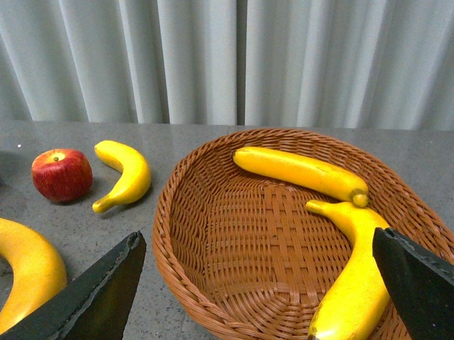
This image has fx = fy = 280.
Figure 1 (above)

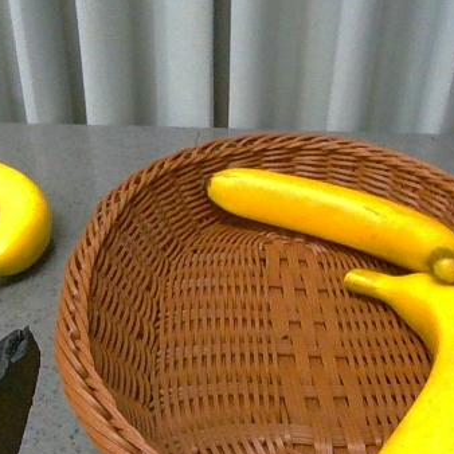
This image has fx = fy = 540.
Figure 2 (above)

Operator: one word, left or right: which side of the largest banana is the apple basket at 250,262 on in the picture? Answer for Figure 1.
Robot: Right.
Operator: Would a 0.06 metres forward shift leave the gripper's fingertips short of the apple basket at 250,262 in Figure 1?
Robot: Yes.
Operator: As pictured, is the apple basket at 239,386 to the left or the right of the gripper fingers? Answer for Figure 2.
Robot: Right.
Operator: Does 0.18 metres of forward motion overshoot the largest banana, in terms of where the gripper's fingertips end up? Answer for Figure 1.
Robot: Yes.
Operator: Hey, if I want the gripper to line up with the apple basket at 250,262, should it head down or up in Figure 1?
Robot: Down.
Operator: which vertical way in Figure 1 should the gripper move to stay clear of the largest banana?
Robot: Up.
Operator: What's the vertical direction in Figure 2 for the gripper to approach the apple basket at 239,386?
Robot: Down.
